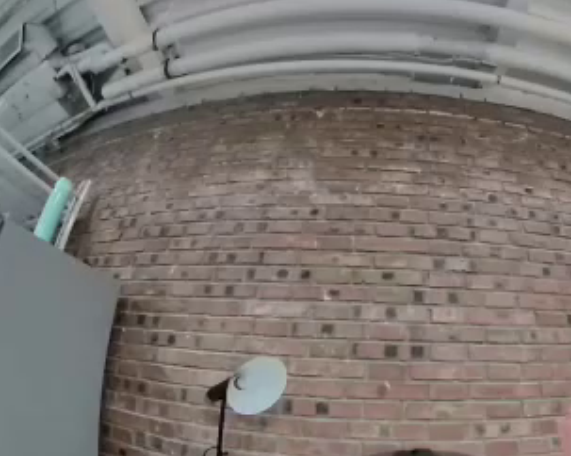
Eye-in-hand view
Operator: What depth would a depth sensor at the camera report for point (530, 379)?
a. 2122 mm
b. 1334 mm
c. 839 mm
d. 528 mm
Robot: d. 528 mm
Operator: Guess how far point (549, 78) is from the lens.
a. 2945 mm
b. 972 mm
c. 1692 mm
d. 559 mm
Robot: b. 972 mm
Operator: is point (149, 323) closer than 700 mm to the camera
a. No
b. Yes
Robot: a. No
